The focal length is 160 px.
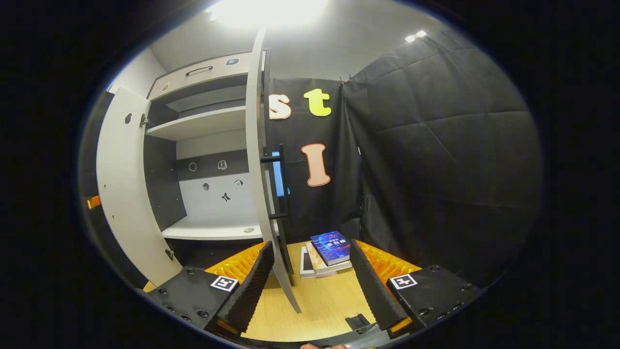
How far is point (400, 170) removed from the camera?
2.476 feet

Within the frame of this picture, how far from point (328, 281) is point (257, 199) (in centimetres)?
62.7

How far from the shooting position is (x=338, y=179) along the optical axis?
1.086 metres

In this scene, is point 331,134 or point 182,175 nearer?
point 182,175

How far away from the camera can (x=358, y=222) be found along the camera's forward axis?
108.9 cm

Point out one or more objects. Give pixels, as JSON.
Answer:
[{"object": "wood floor", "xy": [314, 300]}]

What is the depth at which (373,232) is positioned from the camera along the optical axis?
3.273ft

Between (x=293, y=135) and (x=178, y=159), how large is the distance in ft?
2.331

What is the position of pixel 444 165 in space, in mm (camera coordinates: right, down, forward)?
(566, -61, 475)

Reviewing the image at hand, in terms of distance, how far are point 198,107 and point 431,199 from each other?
1.204 metres

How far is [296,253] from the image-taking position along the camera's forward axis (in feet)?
2.621

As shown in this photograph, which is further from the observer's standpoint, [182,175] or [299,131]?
[299,131]

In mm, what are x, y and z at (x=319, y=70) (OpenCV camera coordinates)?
(81, -1074, 1050)

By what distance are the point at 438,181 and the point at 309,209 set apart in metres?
0.792

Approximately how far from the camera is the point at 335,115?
1070mm

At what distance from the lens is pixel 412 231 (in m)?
0.704

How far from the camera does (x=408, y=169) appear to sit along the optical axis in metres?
0.693
